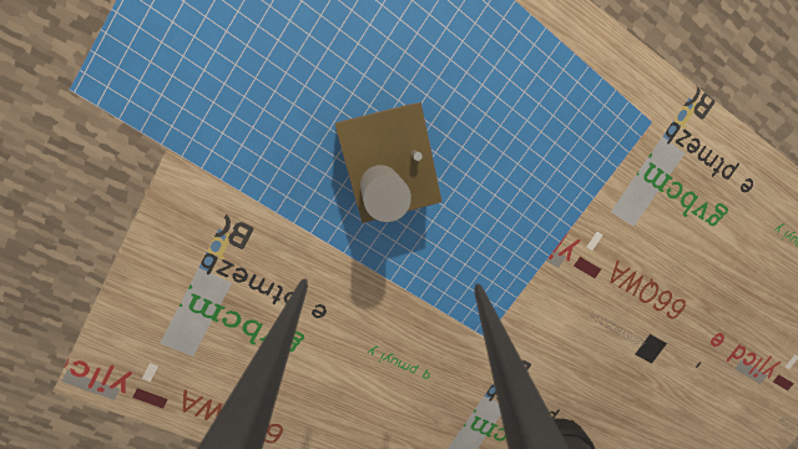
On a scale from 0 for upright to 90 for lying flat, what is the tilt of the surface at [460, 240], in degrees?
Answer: About 90 deg
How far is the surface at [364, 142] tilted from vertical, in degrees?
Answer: About 90 deg
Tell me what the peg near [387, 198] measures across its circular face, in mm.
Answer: About 30 mm
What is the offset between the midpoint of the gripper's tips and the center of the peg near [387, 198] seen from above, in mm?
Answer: About 14 mm
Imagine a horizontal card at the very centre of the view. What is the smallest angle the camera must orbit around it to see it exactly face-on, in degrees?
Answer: About 17 deg
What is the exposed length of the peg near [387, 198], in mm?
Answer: About 53 mm
